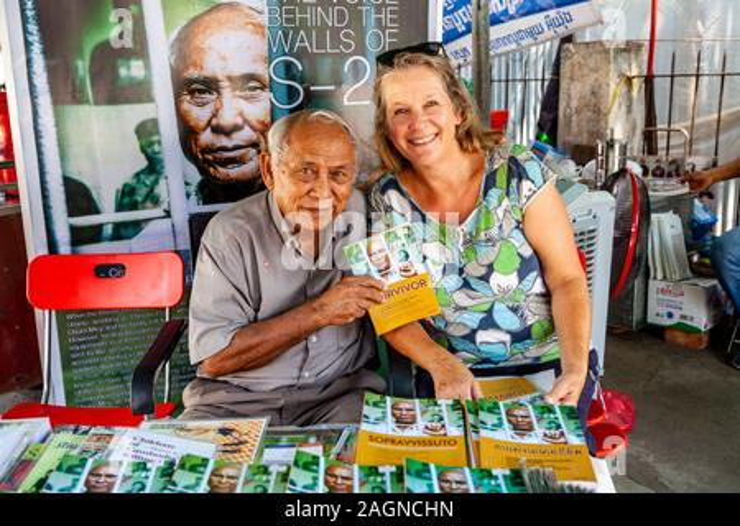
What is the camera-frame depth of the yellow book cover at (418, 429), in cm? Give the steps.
Edges: (357, 431), (465, 433)
Real span parallel to the image plane ≈ 20.1 cm
Span in the image = √((465 − 357)² + (433 − 431)²) = 108 px
Focal length ≈ 720 px
Depth = focal length × real span / span in the image = 720 × 20.1 / 108 = 134.0 cm
